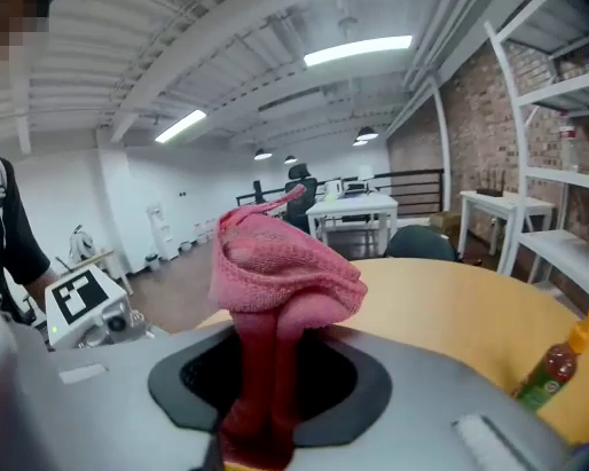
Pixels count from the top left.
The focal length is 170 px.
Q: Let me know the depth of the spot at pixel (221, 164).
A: 495.3 centimetres or so.
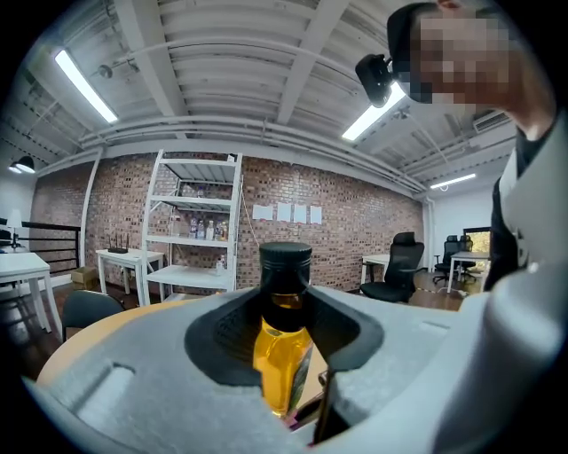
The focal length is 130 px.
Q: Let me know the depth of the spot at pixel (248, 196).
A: 193.7 centimetres or so.
